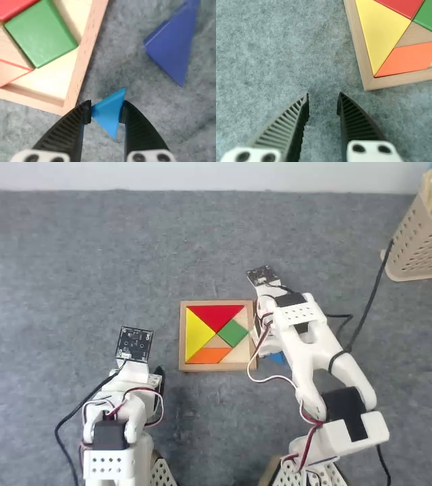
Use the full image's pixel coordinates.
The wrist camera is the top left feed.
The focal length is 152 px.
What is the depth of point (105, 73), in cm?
12.7
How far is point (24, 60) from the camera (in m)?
0.113
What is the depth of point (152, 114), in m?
0.142
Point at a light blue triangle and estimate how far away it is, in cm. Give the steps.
Location: (108, 115)
Opposite edges: (92, 108), (120, 113)
Size in the image = √((120 − 92)² + (113 − 108)²) = 28 px
True size ≈ 2.2 cm
Distance = focal length × true size ÷ size in the image = 152 × 2.2 ÷ 28 = 11.9 cm
